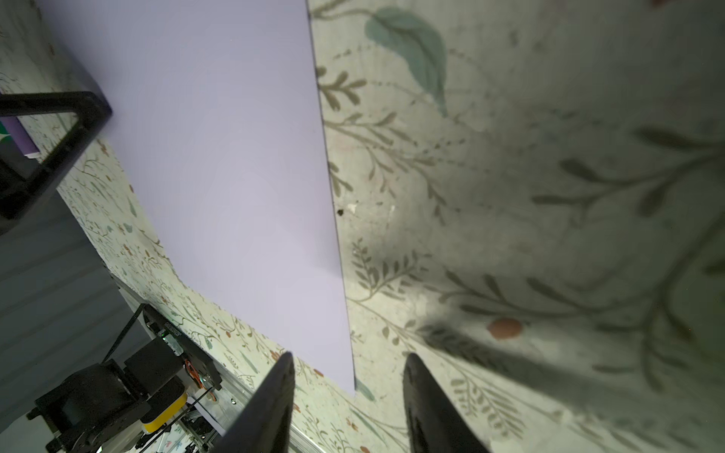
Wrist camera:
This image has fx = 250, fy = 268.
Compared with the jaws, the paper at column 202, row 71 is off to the left.
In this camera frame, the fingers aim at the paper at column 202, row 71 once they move up.
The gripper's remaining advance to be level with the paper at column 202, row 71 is two inches.
